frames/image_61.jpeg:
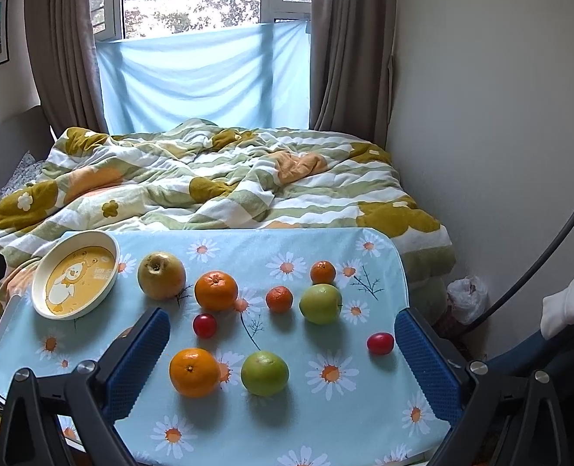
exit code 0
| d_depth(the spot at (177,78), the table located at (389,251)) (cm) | 86 |
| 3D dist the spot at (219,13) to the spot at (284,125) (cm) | 83 |
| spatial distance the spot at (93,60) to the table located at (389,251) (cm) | 169 |
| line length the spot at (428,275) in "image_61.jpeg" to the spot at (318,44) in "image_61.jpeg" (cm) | 121 |
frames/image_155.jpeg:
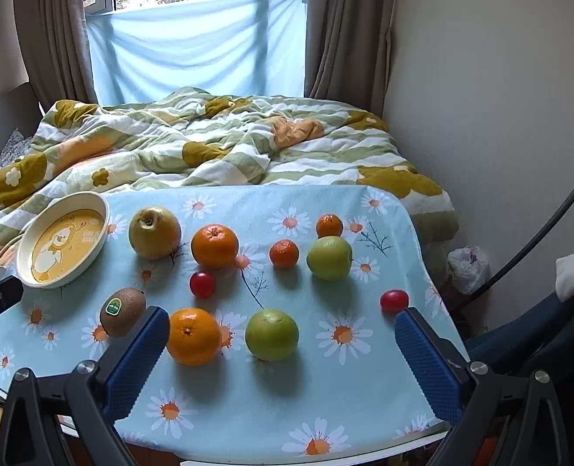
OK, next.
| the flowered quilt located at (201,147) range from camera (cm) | 79 |
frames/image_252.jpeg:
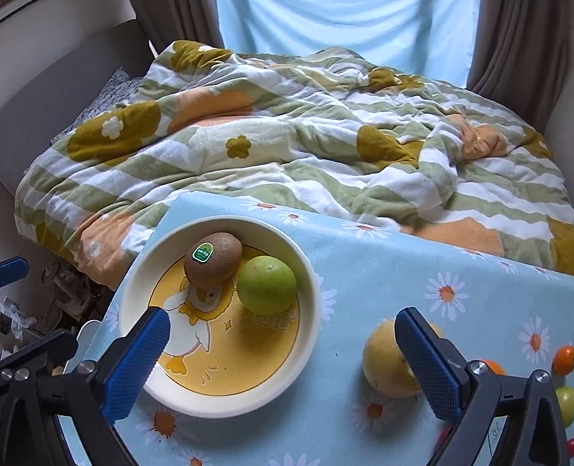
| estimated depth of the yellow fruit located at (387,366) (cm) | 17 |
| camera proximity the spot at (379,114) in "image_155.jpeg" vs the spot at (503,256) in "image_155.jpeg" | spot at (503,256) in "image_155.jpeg" |
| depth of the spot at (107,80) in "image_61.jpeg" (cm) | 118 |
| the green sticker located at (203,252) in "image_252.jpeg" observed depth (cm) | 25 |
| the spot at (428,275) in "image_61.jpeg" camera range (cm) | 59 |
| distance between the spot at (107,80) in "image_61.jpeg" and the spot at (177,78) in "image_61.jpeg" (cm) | 48 |
